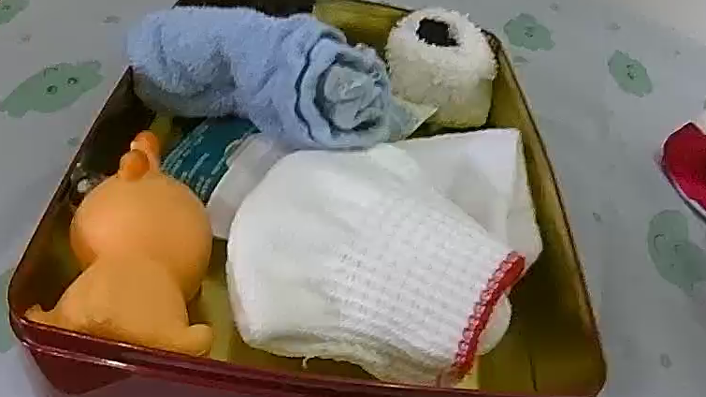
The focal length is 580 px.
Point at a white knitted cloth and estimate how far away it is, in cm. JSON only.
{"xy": [348, 260], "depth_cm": 17.7}
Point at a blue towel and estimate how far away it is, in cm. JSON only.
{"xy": [291, 74], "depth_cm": 19.1}
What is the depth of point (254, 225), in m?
0.179
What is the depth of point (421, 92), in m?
0.293
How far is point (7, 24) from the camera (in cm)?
33.2
